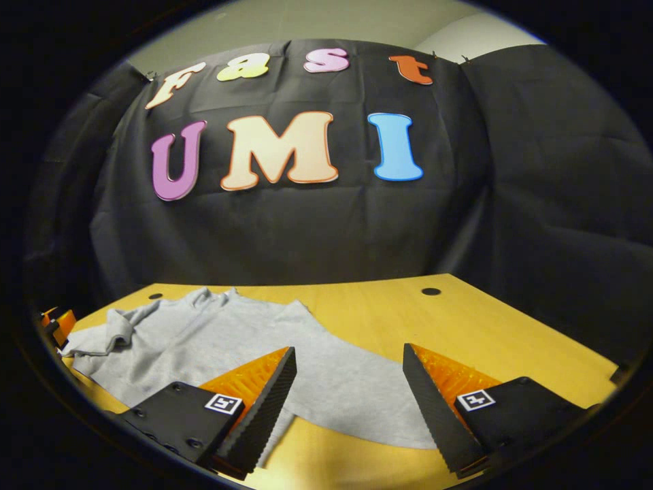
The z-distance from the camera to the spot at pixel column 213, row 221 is 27.3 inches.
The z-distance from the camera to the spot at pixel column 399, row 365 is 10.5 inches.
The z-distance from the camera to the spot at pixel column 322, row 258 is 28.7 inches.
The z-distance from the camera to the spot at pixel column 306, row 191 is 27.2 inches.
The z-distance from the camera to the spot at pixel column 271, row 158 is 26.3 inches.
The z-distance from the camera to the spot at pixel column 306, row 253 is 28.5 inches.
